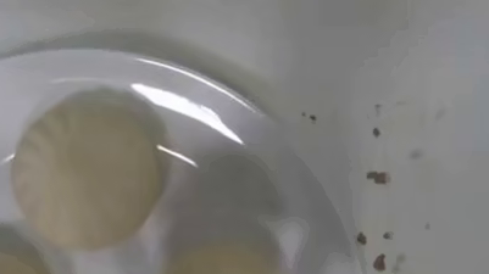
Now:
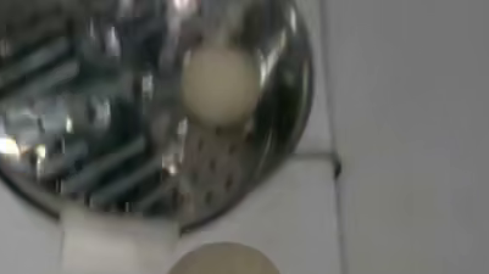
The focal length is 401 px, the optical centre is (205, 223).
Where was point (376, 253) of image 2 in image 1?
out of view
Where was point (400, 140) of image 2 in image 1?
out of view
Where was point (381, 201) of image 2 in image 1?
out of view
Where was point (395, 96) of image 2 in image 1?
out of view
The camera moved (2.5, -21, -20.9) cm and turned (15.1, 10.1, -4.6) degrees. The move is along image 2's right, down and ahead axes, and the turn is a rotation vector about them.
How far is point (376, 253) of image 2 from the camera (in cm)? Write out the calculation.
Match in image 1: out of view, so can't triangulate
Depth by eye ≈ 50.4 cm
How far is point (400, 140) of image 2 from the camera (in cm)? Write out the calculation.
Match in image 1: out of view, so can't triangulate
Depth by eye ≈ 48.2 cm
